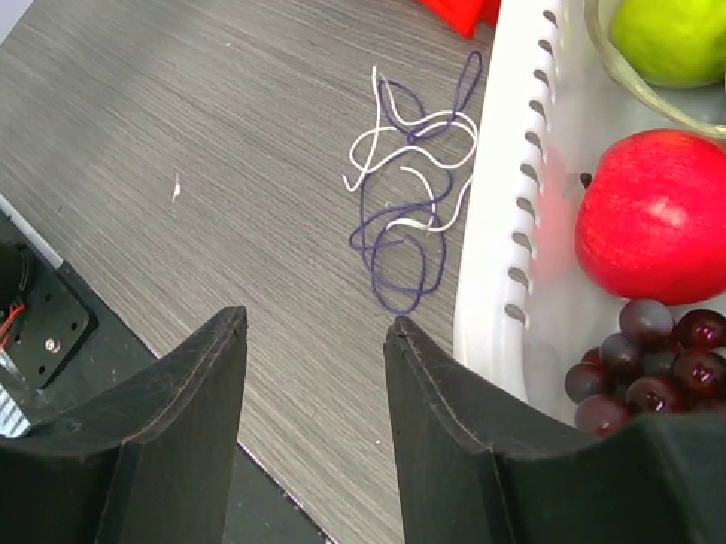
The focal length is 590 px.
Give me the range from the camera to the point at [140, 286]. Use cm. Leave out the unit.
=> 41.6
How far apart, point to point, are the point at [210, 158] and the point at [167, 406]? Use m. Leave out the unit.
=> 0.368
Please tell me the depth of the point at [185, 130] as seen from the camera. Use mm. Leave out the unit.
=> 444
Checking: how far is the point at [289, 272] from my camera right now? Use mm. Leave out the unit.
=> 378
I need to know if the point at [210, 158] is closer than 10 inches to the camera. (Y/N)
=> N.
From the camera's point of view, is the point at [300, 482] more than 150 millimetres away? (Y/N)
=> Y.
